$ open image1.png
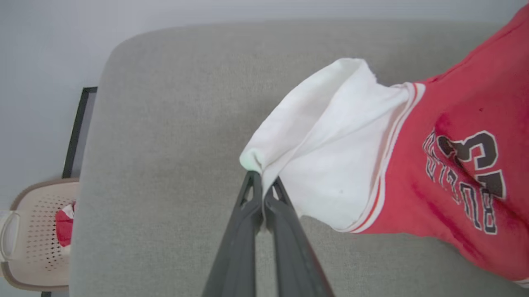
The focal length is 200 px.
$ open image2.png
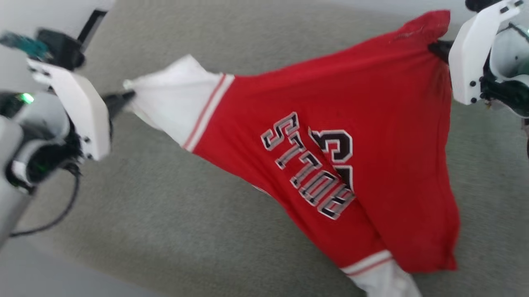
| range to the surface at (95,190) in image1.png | 28.8 cm. |
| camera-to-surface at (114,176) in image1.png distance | 29.1 cm. |
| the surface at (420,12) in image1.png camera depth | 46.6 cm. |
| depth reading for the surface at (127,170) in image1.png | 29.2 cm. |
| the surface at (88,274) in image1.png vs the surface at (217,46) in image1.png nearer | The surface at (88,274) in image1.png. |
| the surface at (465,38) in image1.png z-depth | 35.4 cm. |
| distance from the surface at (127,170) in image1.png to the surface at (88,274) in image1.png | 14.3 cm. |
